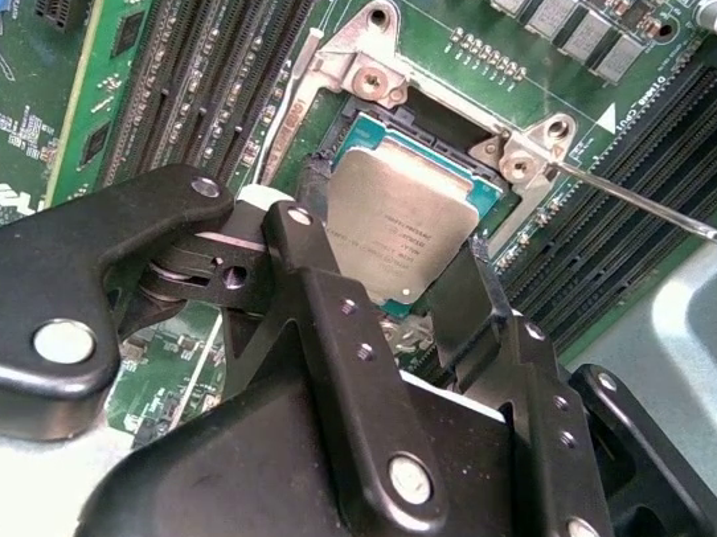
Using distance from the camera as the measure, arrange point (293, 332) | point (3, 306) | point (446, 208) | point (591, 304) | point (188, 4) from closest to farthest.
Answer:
point (3, 306) → point (293, 332) → point (188, 4) → point (446, 208) → point (591, 304)

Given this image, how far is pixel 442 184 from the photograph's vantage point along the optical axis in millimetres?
141

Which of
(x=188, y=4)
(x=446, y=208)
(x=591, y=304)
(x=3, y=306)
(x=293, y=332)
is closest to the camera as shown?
(x=3, y=306)

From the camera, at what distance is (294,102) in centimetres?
13.5

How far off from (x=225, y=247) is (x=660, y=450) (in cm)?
9.4

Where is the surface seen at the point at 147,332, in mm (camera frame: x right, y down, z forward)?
(-75, 23, 184)

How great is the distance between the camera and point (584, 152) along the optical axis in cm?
14.3

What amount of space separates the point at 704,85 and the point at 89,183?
0.161m

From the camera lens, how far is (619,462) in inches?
4.17

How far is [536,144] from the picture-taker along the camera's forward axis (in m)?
0.139

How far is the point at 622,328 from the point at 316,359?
137mm

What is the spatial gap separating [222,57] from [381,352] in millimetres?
89

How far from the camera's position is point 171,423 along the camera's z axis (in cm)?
21.3

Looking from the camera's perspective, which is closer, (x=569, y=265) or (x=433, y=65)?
(x=433, y=65)

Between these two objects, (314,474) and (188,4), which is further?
(188,4)

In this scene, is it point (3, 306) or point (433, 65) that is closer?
point (3, 306)

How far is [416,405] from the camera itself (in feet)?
0.278

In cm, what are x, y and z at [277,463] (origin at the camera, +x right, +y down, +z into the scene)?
(-1.0, 2.3, 6.2)

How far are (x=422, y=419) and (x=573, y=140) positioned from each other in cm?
9.6

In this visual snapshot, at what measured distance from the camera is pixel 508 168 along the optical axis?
0.140 m

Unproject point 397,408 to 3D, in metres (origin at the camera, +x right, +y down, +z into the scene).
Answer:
(0.005, 0.019, 0.071)

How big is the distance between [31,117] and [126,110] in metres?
0.030

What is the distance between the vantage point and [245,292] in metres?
0.108
